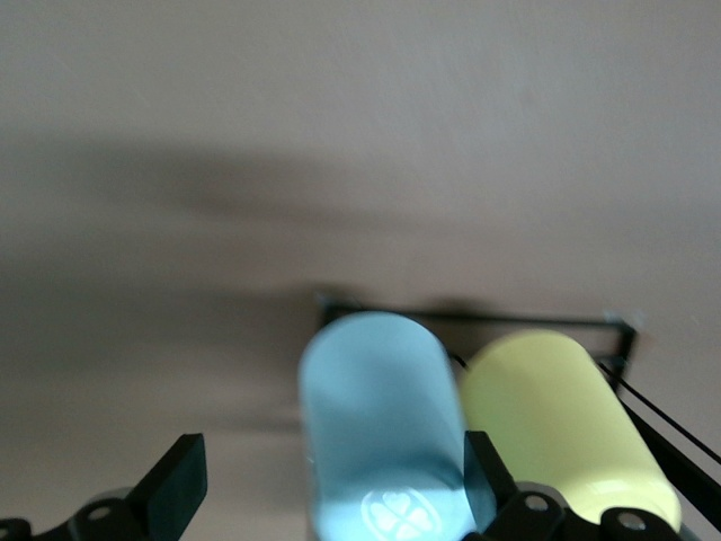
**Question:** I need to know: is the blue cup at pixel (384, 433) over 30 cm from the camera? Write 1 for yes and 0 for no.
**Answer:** 0

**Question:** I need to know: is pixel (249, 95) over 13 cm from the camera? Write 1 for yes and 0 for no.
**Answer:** 1

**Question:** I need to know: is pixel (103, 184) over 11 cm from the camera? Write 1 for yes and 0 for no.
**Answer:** 1

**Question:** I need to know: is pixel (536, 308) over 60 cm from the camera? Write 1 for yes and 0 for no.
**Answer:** 0

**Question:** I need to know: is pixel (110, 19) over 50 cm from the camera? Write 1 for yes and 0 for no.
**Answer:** 0

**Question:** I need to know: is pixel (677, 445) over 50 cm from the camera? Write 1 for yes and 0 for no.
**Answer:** 0

